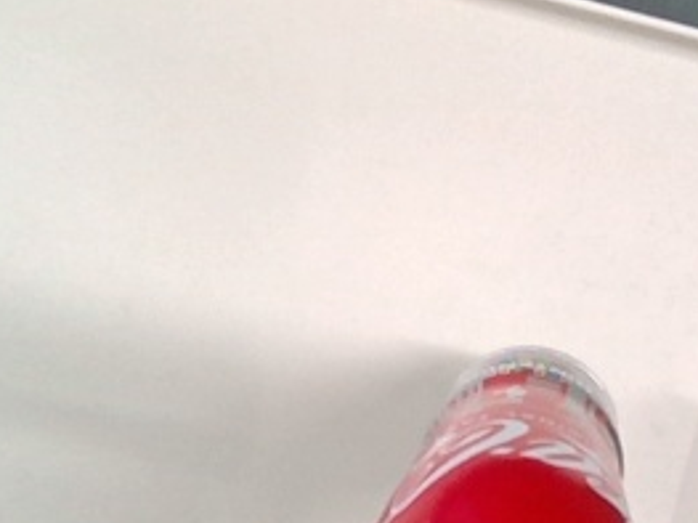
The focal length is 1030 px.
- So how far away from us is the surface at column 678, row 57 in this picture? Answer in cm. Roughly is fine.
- 34 cm
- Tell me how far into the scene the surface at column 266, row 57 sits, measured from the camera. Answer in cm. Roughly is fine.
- 36 cm
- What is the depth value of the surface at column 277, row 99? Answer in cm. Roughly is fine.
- 36 cm
